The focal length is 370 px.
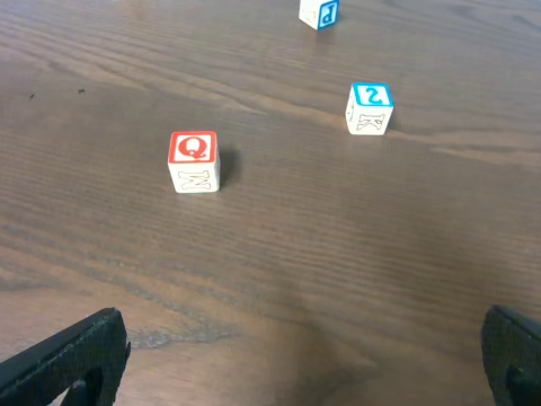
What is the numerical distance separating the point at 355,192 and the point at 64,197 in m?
0.201

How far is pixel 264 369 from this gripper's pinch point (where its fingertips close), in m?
0.114

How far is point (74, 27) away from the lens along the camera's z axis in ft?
1.255

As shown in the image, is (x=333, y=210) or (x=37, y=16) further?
(x=37, y=16)

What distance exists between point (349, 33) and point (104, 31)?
0.843 feet

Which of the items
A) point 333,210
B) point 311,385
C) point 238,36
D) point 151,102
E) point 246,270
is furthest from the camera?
point 238,36

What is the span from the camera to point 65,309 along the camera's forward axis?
212mm

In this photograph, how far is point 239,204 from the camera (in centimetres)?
25.7

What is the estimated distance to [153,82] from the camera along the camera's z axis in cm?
33.4

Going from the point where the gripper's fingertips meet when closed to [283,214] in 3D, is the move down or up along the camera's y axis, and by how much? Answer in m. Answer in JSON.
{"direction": "up", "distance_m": 0.026}

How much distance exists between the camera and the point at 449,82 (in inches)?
13.72

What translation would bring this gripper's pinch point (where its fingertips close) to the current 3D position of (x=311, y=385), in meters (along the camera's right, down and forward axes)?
(0.014, 0.061, 0.095)

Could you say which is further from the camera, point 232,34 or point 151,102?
point 232,34

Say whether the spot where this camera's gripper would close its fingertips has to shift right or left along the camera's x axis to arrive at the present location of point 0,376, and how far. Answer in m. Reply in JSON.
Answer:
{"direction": "left", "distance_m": 0.054}

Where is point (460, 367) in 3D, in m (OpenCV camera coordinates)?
(0.105, 0.091, 0.194)

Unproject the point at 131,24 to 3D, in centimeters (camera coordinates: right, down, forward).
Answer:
(-14.5, -18.7, 39.1)

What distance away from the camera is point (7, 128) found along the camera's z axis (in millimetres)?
296

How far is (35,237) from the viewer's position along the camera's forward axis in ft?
0.786

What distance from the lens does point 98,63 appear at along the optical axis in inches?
13.69

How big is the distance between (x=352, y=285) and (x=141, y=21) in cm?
35.0

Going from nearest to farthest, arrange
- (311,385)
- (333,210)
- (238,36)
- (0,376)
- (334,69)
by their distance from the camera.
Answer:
(0,376)
(311,385)
(333,210)
(334,69)
(238,36)

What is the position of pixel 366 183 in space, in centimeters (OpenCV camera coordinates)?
(7.3, -1.5, 27.0)

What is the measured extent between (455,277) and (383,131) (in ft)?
0.429

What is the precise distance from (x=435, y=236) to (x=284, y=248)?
0.344 ft

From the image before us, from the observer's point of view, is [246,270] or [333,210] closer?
[246,270]

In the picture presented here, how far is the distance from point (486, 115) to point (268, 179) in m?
0.216

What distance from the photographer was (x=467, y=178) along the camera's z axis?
0.275 metres
